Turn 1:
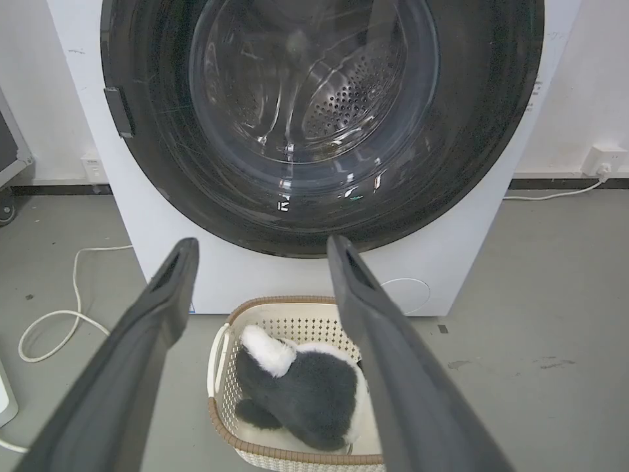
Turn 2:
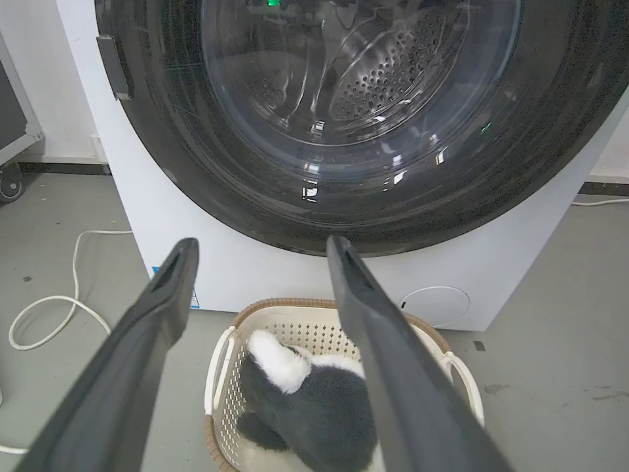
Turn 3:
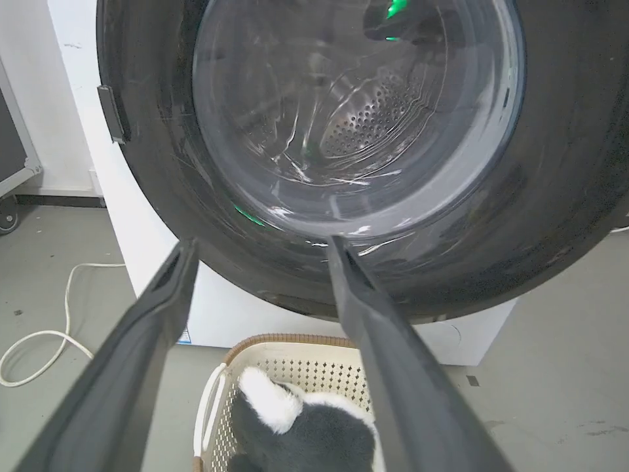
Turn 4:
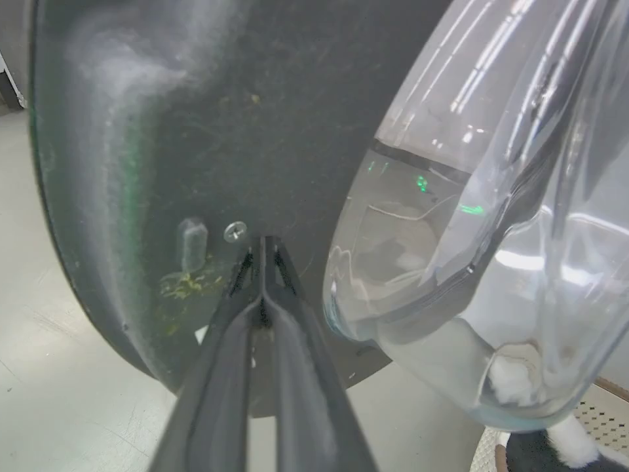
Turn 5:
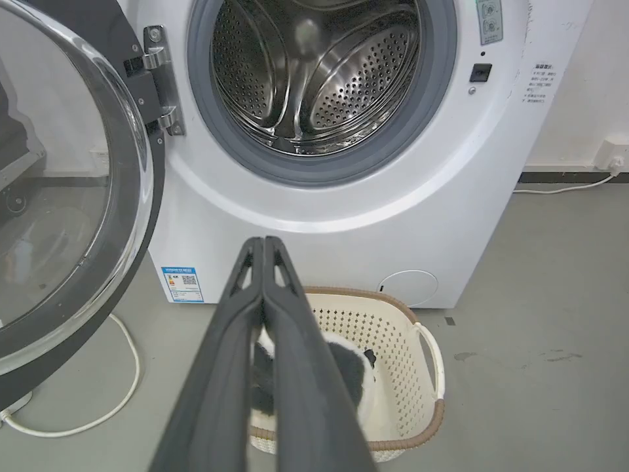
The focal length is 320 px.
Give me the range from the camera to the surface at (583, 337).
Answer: Looks like 70.2 cm.
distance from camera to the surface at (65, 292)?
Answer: Depth: 31.0 cm.
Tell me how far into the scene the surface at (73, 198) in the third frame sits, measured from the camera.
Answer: Close to 103.5 cm.
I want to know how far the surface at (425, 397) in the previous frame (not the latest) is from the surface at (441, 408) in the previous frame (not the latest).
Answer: About 2.8 cm apart.
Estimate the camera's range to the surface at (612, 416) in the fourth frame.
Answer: Its depth is about 46.9 cm.
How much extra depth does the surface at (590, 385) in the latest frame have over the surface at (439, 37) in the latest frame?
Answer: My estimate is 23.1 cm.
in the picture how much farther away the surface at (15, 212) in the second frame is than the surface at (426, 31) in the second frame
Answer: 51.8 cm behind.
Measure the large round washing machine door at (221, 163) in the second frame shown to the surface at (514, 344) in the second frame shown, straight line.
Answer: Just about 62.0 cm.
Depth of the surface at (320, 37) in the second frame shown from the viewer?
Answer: The surface at (320, 37) in the second frame shown sits about 34.9 cm away.
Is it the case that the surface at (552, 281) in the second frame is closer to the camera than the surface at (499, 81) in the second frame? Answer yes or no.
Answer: no
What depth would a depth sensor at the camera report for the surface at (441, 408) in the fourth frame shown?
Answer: It's about 57.8 cm away.
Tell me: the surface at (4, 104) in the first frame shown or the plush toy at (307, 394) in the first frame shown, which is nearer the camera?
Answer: the plush toy at (307, 394) in the first frame shown
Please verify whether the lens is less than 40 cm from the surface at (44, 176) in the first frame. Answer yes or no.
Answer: no
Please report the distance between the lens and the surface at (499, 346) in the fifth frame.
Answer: Maybe 67.9 cm.
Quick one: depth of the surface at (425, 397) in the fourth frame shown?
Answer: About 59.1 cm.
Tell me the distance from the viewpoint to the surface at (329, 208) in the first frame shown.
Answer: 47.7 cm, roughly.
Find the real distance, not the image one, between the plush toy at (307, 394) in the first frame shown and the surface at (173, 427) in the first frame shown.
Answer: I get 25.2 cm.
